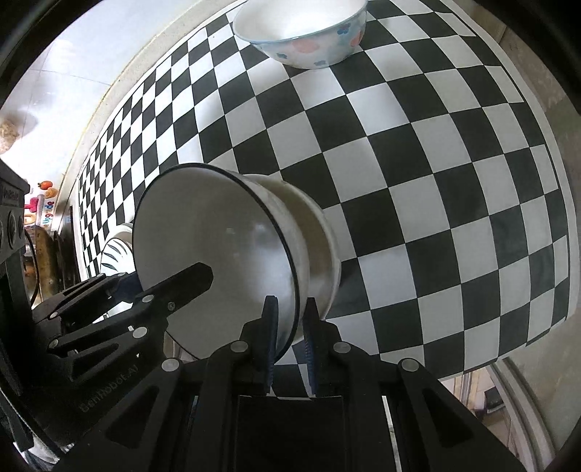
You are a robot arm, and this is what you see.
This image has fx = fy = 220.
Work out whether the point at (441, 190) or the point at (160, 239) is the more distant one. point at (160, 239)
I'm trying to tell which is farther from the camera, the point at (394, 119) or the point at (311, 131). point at (311, 131)
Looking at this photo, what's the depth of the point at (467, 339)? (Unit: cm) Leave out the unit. 13.0
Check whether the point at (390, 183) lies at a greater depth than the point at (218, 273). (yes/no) no
